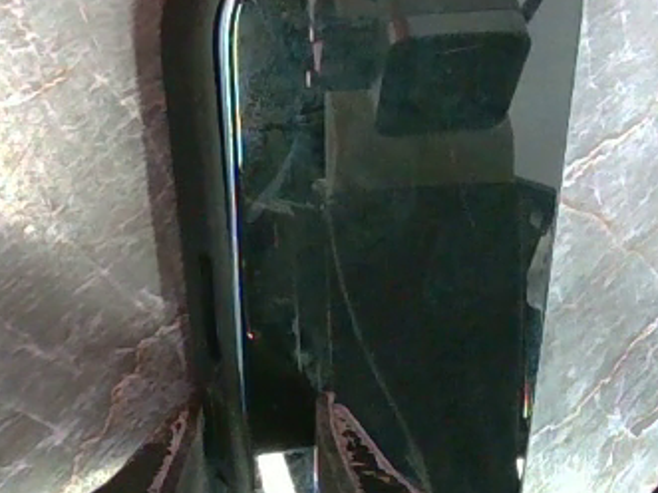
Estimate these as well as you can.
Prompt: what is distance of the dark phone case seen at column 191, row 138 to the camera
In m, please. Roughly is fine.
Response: approximately 0.13 m

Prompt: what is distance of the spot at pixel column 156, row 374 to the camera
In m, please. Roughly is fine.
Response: approximately 0.14 m

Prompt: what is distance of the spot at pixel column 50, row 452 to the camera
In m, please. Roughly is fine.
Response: approximately 0.13 m

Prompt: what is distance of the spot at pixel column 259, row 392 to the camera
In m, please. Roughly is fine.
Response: approximately 0.15 m

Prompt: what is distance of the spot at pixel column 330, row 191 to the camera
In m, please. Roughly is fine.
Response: approximately 0.14 m

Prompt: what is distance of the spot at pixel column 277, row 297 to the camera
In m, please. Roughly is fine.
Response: approximately 0.14 m

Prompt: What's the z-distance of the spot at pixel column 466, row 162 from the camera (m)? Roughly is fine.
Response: approximately 0.16 m

